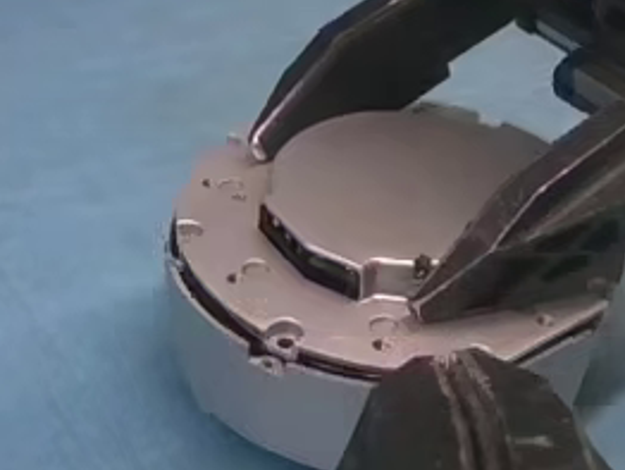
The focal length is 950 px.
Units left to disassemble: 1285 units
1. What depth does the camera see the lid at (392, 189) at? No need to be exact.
0.19 m
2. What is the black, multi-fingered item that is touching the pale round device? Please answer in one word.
Gripper
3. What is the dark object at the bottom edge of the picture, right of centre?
A gripper finger
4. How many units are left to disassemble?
There are 1285 units left to disassemble.
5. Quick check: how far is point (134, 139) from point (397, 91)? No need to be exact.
0.11 m
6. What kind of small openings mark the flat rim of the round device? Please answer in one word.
Holes
